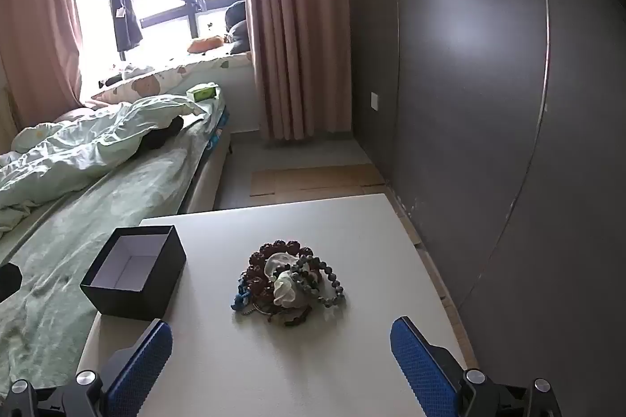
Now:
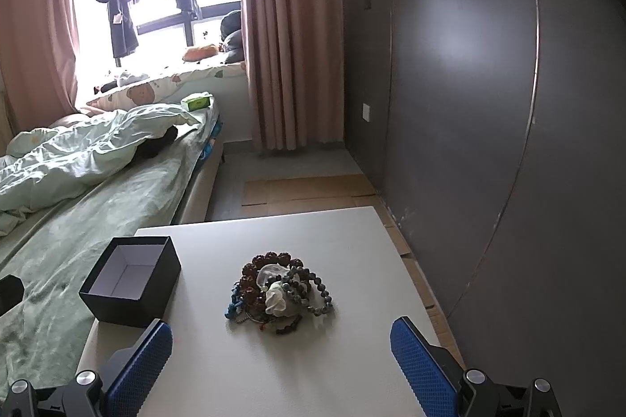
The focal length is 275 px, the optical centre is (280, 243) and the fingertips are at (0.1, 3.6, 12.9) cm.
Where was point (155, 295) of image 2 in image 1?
[158, 287]
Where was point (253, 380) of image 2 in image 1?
[259, 376]
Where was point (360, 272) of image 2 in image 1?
[372, 261]
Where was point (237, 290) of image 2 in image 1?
[244, 280]
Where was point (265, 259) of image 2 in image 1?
[273, 248]
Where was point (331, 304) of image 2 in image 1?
[342, 294]
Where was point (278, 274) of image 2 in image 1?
[286, 263]
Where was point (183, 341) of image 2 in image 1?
[187, 334]
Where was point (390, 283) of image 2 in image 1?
[402, 274]
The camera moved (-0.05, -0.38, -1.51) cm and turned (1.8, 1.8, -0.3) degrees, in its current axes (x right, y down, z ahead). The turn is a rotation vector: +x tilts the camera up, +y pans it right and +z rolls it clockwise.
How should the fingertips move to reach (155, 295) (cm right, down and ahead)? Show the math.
Match in image 1: (158, 287)
Lens distortion: small
With the camera's turn undone = (158, 287) rotated by (-1.8, -1.8, 0.3) degrees = (147, 296)
Shift in x = 147 - 155 = -8 px, too small to triangulate
Estimated depth ≈ 31.0 cm
Right of the camera ≈ -15.3 cm
Down from the camera ≈ 6.4 cm
Offset = (right, down, depth) - fingertips = (-15.3, 6.4, 31.0) - (0.1, 3.6, 12.9) = (-15.4, 2.8, 18.1) cm
Would closing now pinch that exact spot? no
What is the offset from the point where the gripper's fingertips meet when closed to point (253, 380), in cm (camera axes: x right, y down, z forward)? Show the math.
Match in image 1: (259, 376)
Lens distortion: too large to triangulate
Estimated depth ≈ 25.7 cm
Right of the camera ≈ -2.8 cm
Down from the camera ≈ 14.2 cm
Offset = (right, down, depth) - fingertips = (-2.8, 14.2, 25.7) - (0.1, 3.6, 12.9) = (-2.9, 10.6, 12.8) cm
Would closing now pinch that exact spot? no
